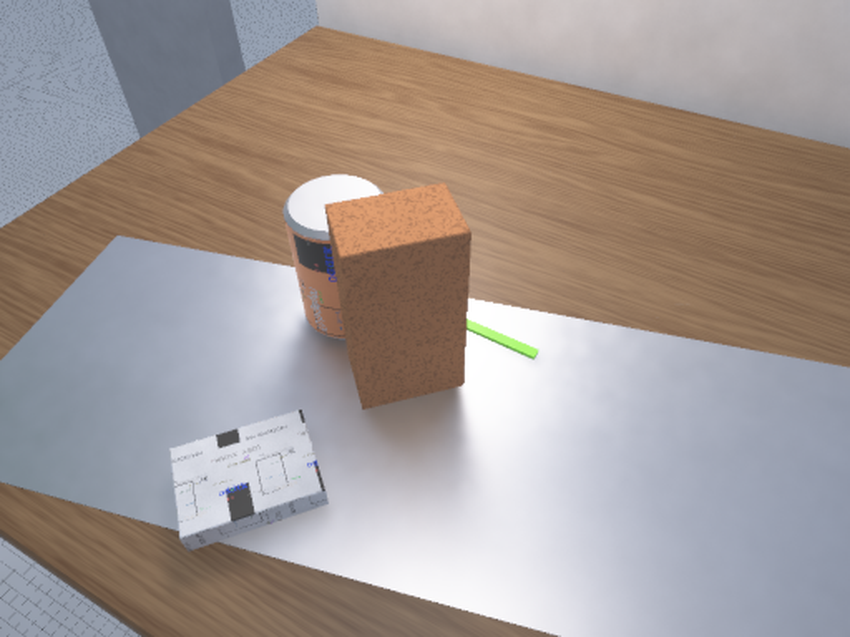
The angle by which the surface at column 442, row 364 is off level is 90 degrees.
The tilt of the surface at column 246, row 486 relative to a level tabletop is 0 degrees.
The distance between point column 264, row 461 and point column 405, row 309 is 13.6 cm.
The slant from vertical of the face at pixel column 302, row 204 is 90 degrees.
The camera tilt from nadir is 43 degrees.
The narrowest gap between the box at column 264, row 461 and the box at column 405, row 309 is 4.2 cm.
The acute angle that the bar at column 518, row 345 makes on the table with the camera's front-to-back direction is 57 degrees.
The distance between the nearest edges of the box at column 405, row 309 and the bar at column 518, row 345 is 1.5 cm.
